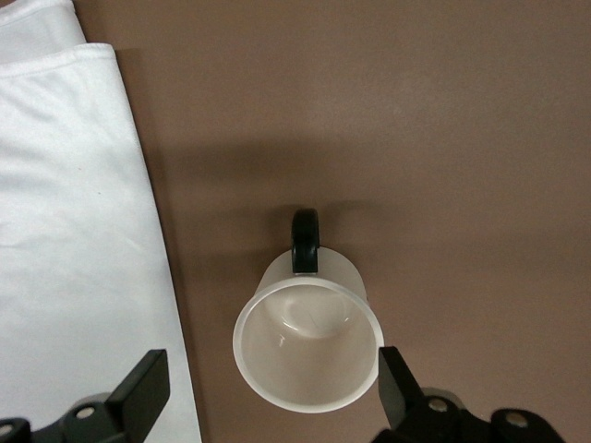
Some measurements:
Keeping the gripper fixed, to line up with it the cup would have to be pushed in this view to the left.
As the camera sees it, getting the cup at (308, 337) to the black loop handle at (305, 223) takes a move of 5 millimeters to the left, 99 millimeters up and 80 millimeters back.
